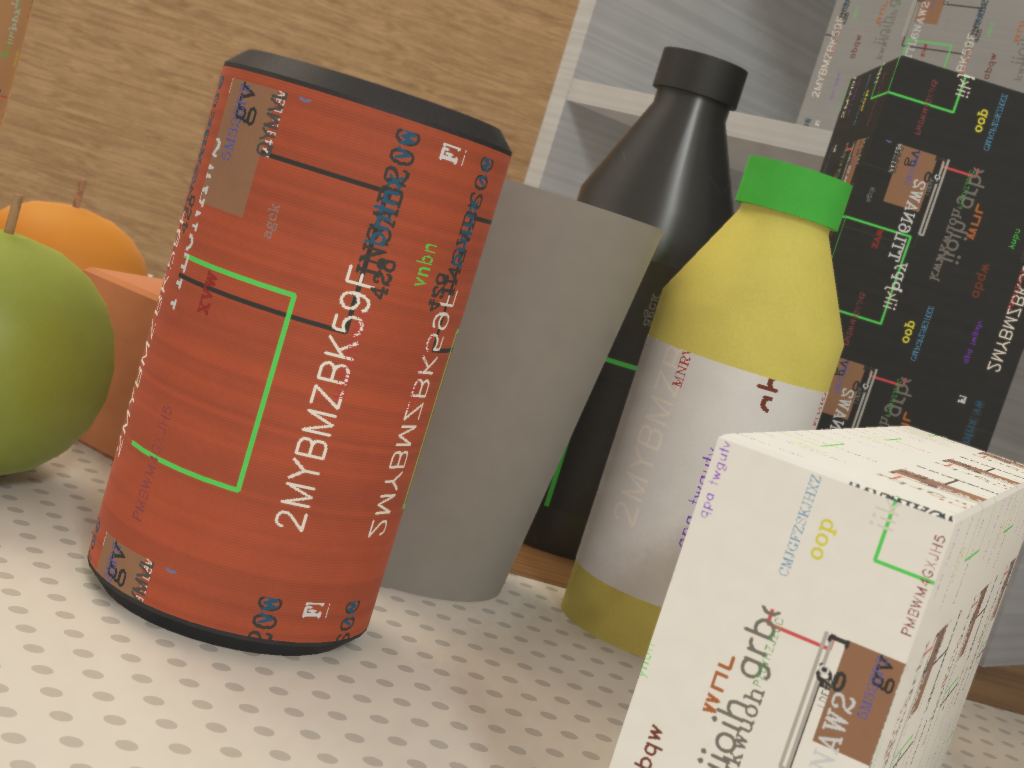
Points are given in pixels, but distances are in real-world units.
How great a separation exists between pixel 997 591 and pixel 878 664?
0.144 meters

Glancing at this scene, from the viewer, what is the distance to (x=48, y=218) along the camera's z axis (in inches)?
18.51

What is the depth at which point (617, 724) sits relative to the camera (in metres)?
0.321

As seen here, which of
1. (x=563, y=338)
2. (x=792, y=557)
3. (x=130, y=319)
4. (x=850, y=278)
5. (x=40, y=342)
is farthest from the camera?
(x=850, y=278)

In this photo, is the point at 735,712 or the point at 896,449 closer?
the point at 735,712

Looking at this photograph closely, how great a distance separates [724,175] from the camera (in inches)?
18.32

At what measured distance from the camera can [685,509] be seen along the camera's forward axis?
375mm

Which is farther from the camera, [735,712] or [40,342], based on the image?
[40,342]

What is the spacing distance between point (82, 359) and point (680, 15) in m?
0.454

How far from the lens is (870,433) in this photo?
1.001ft

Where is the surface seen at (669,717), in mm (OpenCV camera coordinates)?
(25, 53, 218)

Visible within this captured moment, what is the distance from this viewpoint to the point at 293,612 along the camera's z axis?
0.293 meters

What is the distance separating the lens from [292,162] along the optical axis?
27.7 cm

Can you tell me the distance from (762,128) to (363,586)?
35.4 cm

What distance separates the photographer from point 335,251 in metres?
0.279

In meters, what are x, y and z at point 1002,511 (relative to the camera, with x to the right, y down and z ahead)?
(0.095, 0.025, 0.268)

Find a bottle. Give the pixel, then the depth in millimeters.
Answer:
(709,382), 372 millimeters

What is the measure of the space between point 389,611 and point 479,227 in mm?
109
